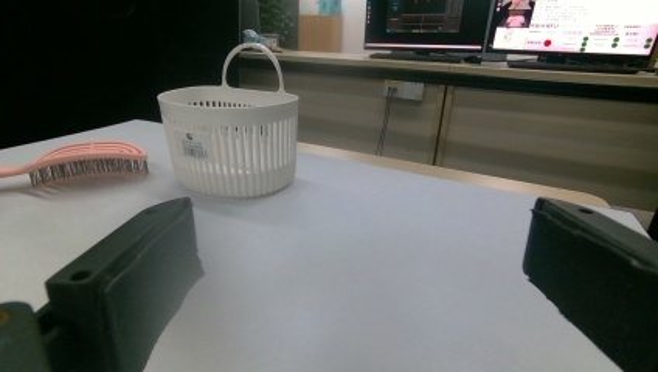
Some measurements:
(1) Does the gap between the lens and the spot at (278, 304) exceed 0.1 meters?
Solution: Yes
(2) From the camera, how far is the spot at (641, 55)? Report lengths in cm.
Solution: Approx. 134.0 centimeters
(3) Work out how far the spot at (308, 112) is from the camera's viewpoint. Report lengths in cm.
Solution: Approx. 173.4 centimeters
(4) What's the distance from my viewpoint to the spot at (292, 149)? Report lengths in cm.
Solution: Approx. 38.2 centimeters
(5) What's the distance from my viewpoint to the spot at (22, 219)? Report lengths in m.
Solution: Approx. 0.322 meters
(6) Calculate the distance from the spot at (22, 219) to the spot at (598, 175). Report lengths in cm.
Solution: Approx. 166.0 centimeters
